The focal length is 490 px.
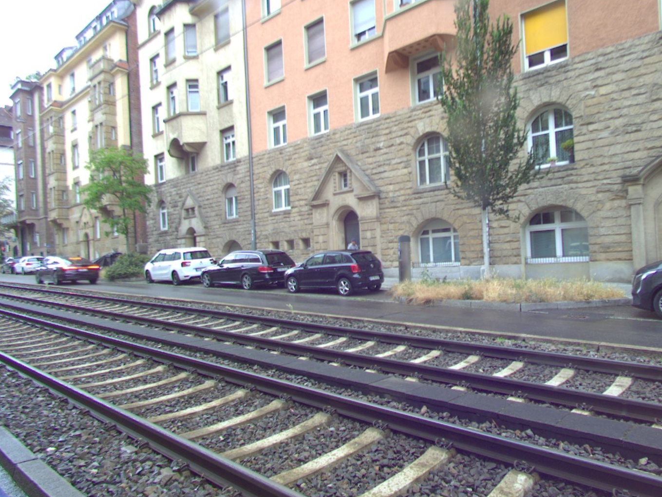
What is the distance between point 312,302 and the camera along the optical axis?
14.6 meters

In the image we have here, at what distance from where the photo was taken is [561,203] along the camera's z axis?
14803 mm

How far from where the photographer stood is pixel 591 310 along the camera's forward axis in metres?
10.6

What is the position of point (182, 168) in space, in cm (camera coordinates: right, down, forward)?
(-942, -494, 3223)

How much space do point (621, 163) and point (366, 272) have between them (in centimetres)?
828

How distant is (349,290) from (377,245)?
5147 millimetres

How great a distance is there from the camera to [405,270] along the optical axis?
649 inches

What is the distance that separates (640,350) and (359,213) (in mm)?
11701

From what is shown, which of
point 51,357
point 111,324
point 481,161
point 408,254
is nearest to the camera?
point 51,357

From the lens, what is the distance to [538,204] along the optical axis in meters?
15.4

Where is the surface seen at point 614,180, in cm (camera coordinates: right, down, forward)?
(837, -196, 1367)

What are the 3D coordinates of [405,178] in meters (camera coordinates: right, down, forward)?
(3.00, -2.70, 19.20)

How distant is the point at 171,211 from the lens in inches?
1312

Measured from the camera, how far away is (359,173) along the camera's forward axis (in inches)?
815

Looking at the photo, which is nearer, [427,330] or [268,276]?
[427,330]

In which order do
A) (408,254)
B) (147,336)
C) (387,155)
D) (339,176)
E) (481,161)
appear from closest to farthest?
(147,336)
(481,161)
(408,254)
(387,155)
(339,176)

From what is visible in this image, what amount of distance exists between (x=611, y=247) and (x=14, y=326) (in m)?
16.0

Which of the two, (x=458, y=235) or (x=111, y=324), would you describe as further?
(x=458, y=235)

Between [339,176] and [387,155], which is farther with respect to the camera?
[339,176]

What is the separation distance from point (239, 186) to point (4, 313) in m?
14.4

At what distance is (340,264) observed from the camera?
623 inches

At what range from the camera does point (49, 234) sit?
52964 millimetres

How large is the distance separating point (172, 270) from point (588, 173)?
17726 millimetres
